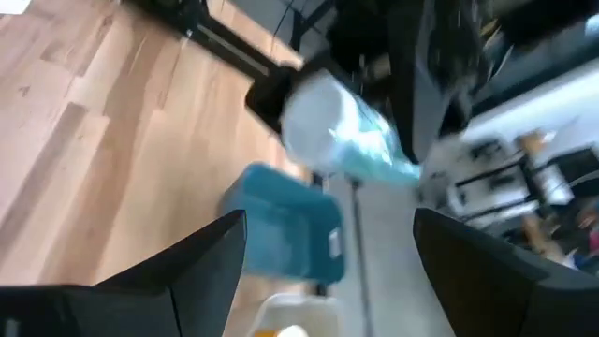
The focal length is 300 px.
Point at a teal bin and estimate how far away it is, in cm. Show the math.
Position in the image: (294, 246)
Endpoints: (276, 276), (290, 176)
Apparent span = √((290 − 276)² + (276 − 176)²) = 101 px
Physical span ≈ 15.6 cm
Depth = focal length × physical span / apparent span = 300 × 15.6 / 101 = 46.3 cm
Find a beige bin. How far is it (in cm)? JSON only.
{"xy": [290, 309], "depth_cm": 43.1}
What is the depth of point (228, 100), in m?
0.54
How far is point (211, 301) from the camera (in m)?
0.08
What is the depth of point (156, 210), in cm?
37.8
